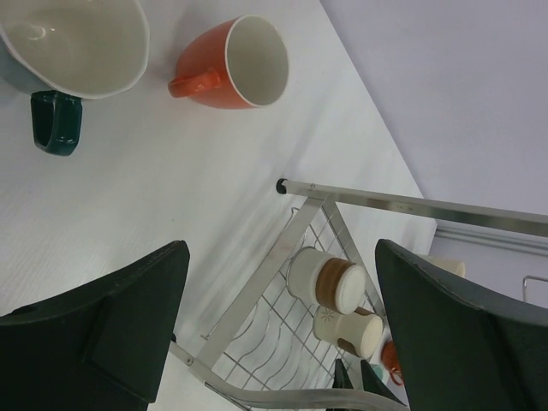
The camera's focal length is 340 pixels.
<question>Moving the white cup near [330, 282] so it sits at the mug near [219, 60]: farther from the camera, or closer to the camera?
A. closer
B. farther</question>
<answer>A</answer>
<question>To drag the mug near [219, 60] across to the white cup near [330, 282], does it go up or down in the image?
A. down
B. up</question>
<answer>A</answer>
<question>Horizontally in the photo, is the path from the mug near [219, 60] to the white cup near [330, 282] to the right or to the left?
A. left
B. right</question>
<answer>B</answer>
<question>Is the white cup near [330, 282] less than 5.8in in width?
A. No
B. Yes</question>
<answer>B</answer>
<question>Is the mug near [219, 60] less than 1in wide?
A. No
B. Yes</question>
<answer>A</answer>
